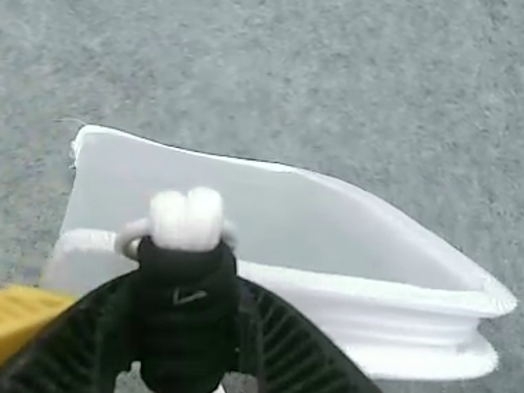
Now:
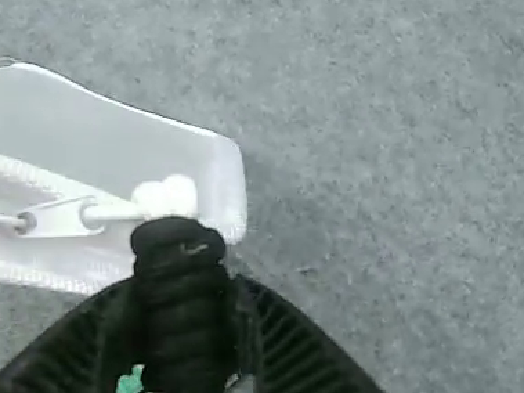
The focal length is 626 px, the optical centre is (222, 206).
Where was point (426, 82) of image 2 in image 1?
[510, 159]
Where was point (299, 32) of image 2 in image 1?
[390, 93]
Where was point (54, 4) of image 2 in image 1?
[161, 35]
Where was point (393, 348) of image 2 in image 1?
out of view
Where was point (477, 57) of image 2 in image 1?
out of view
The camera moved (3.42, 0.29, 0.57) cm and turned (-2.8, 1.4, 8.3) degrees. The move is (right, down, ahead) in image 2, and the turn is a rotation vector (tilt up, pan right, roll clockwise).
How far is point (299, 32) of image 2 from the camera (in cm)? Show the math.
Match in image 1: (390, 93)
Lens distortion: small
Without the rotation = (390, 93) rotated by (2.8, -1.4, -8.3) degrees = (355, 40)
Parallax in x = 355 - 299 = 56 px
Pixels from centre = 355 - 222 = 133 px
Depth = (focal length * move right - pixels from centre * move ahead) / parallax = (626 * 3.42 - 133 * 0.57) / 56 = (2140.92 - 75.81) / 56 = 2065.11 / 56 = 36.9 cm
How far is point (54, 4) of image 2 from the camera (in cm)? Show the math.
Match in image 1: (161, 35)
Lens distortion: small
Without the rotation = (161, 35) rotated by (2.8, -1.4, -8.3) degrees = (118, 13)
Parallax in x = 118 - 54 = 64 px
Pixels from centre = 118 - 222 = -104 px
Depth = (focal length * move right - pixels from centre * move ahead) / parallax = (626 * 3.42 - (-104) * 0.57) / 64 = (2140.92 - (-59.28)) / 64 = 2200.2 / 64 = 34.4 cm
